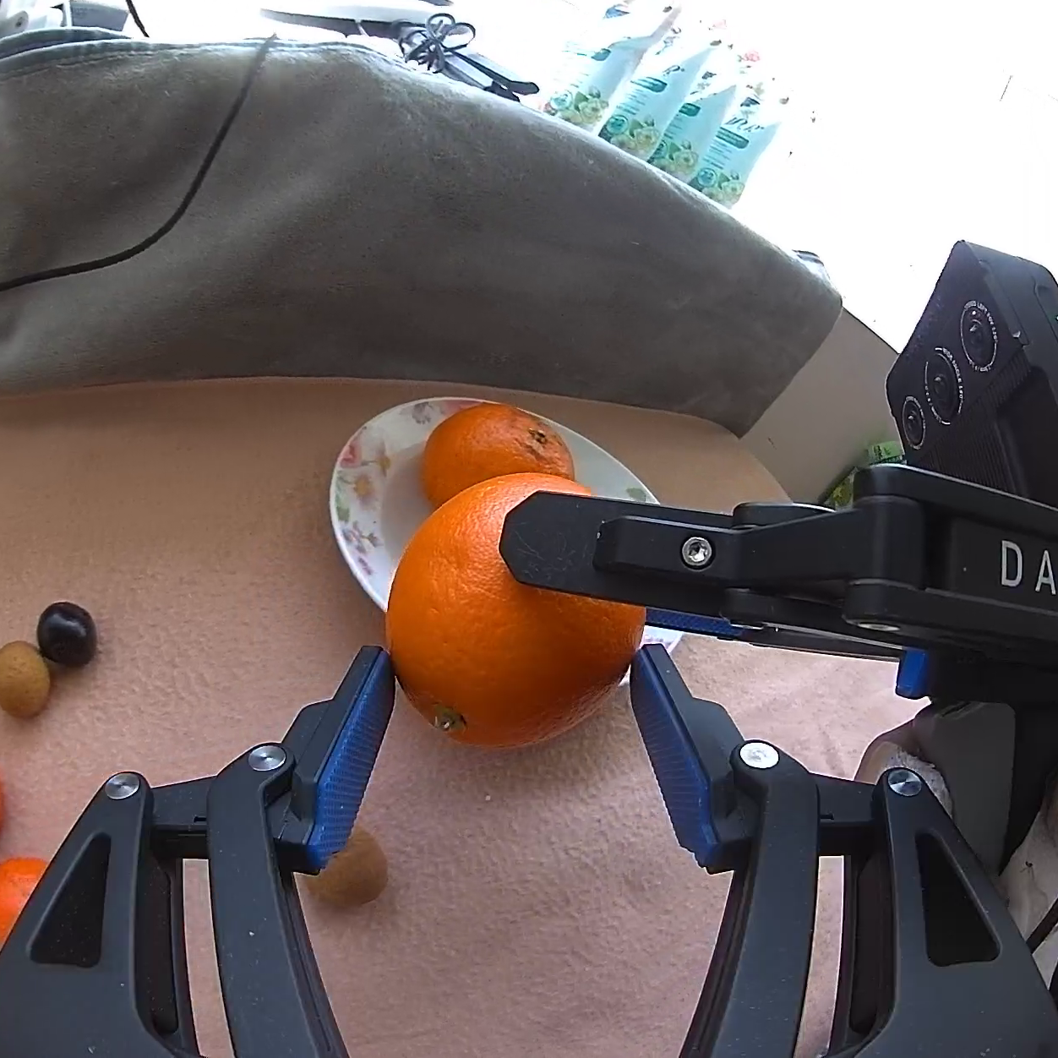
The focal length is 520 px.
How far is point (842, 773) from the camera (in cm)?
23.4
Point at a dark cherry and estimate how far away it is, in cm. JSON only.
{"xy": [74, 624], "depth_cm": 13.1}
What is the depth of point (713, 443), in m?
0.442
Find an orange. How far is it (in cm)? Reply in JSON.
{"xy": [497, 659], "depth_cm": 10.3}
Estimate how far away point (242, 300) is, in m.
0.205
